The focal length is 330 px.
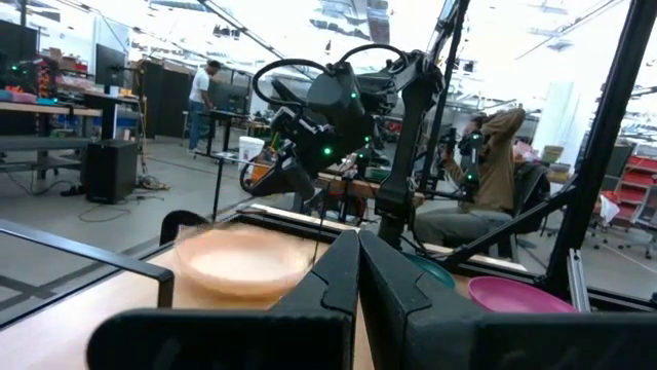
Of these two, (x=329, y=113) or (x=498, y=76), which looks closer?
(x=329, y=113)

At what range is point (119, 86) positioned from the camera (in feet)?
12.872

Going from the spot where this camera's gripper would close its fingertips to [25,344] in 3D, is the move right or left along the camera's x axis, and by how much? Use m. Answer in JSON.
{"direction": "left", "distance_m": 0.286}

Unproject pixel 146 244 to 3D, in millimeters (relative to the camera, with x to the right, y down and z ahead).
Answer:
(-1368, 418, 2450)

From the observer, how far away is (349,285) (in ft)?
0.223

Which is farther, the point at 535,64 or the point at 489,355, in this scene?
the point at 535,64

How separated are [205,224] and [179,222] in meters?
0.064

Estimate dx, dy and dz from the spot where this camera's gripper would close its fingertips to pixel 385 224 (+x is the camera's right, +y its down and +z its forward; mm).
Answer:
(116, 66, 657)

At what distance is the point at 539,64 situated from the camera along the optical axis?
448.3 cm

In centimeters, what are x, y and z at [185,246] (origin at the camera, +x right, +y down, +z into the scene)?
(-23.9, 9.6, 54.4)

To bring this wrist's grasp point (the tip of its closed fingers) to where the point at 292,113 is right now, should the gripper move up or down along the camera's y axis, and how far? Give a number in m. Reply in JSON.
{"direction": "up", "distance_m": 0.125}

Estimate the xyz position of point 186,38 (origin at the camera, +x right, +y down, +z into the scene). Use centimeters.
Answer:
(-230.5, -237.6, 526.3)

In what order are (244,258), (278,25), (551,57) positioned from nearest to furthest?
(244,258), (551,57), (278,25)

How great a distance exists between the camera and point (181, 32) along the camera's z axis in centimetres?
522.5

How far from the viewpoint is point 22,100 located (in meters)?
2.760

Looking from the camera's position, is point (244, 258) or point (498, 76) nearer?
point (244, 258)

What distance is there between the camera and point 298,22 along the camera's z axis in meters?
4.988

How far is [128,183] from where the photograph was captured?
344.8 centimetres

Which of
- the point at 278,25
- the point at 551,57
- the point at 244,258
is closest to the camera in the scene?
the point at 244,258

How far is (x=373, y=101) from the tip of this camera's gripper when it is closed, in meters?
0.414

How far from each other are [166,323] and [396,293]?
0.044 meters

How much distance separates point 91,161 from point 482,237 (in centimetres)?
351.2

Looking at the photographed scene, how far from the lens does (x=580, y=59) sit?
434.4cm

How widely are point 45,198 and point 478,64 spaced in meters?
5.275

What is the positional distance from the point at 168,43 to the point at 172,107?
3.286 feet

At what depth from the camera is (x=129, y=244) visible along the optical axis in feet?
7.891

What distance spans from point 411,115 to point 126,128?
4.460m
